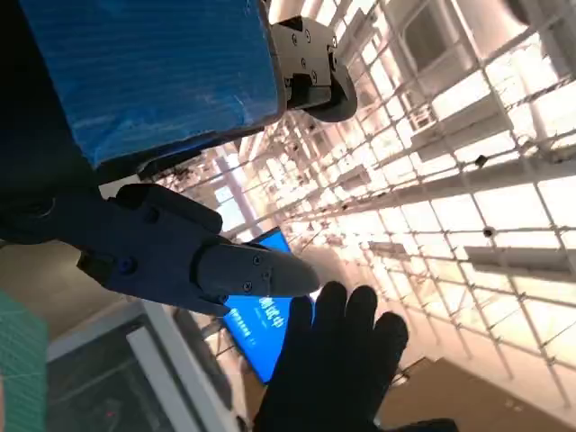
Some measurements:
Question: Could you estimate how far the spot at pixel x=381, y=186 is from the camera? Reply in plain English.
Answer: The photo places the spot at pixel x=381, y=186 at a depth of 4.37 m.

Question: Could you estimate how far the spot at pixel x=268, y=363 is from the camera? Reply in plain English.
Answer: The photo places the spot at pixel x=268, y=363 at a depth of 1.27 m.

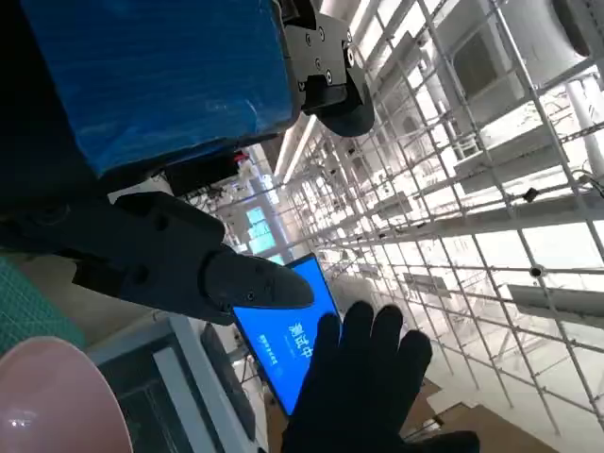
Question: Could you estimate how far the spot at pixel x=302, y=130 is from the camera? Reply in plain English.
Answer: The photo places the spot at pixel x=302, y=130 at a depth of 5.33 m.

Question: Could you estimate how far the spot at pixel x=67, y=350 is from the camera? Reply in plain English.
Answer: The photo places the spot at pixel x=67, y=350 at a depth of 0.33 m.

